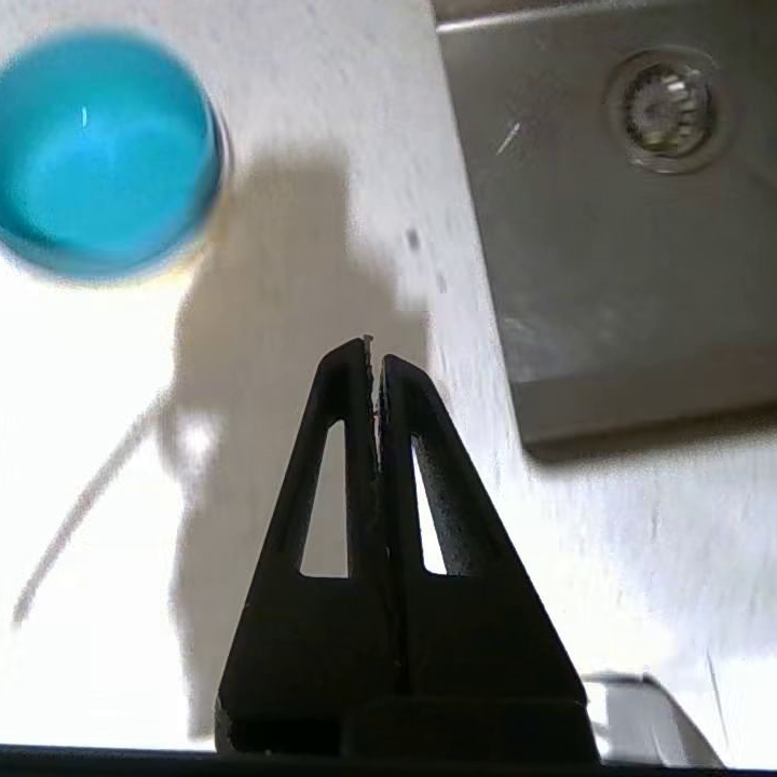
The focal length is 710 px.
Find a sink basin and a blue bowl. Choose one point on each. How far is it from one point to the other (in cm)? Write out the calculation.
Sink basin: at (686, 216), depth ~ 37.1 cm
Blue bowl: at (93, 151), depth ~ 34.8 cm
Difference in the image plane ~ 30.8 cm
Depth difference = 37.1 - 34.8 = 2.3 cm
Straight-line distance = sqrt(difference in the image plane**2 + depth difference**2) = sqrt(30.8**2 + 2.3**2) = 30.9 cm
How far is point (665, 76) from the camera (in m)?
0.39
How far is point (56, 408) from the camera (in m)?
0.35
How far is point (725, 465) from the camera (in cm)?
33.8
